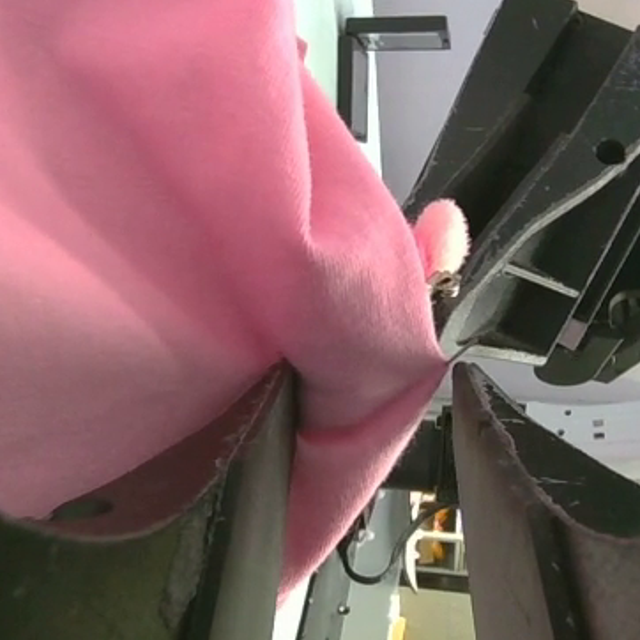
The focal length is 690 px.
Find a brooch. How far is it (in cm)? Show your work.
Pixel: (441, 234)
Edges: (433, 202), (457, 296)
Span in pixels = √((457 − 433)² + (296 − 202)²) = 97 px
True span ≈ 2.2 cm
Distance from the camera = focal length × true span / span in pixels = 690 × 2.2 / 97 = 15.6 cm
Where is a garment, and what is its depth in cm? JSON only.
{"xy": [39, 184], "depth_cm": 12.8}
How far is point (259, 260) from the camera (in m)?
0.128
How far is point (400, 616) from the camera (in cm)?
110.1
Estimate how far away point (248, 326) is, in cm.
14.0
